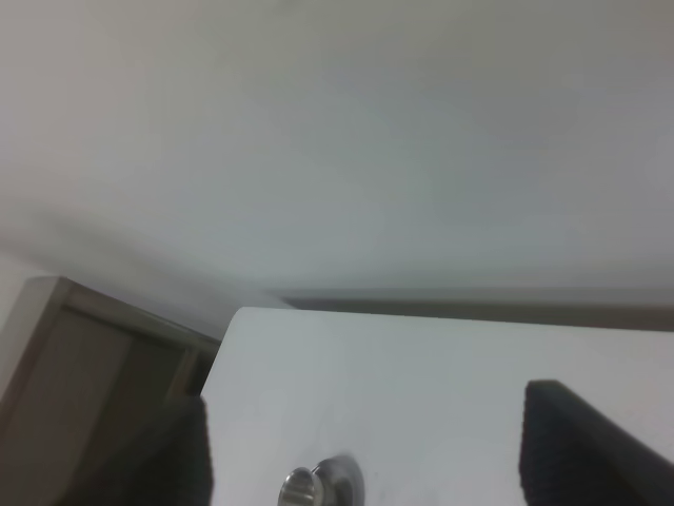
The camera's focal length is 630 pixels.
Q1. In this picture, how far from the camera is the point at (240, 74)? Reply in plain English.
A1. Looking through the camera, the point at (240, 74) is about 15.8in away.

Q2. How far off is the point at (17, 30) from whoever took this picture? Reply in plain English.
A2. From where the picture was taken, the point at (17, 30) is about 17.1in away.

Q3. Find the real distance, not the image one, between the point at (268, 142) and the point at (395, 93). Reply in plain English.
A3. The distance of the point at (268, 142) from the point at (395, 93) is about 5.7in.

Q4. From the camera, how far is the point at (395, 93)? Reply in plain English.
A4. The distance from the camera to the point at (395, 93) comes out to 14.6in.

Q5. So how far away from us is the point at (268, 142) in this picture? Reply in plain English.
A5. The point at (268, 142) has a depth from the camera of 19.1in.

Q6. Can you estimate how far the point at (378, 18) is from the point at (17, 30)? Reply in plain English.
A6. The distance of the point at (17, 30) from the point at (378, 18) is about 10.6in.

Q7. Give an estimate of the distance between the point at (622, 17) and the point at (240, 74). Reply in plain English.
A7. distance from the point at (622, 17) to the point at (240, 74) is roughly 8.8in

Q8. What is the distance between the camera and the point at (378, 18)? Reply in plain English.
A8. In this image, the depth of the point at (378, 18) is roughly 12.3in.

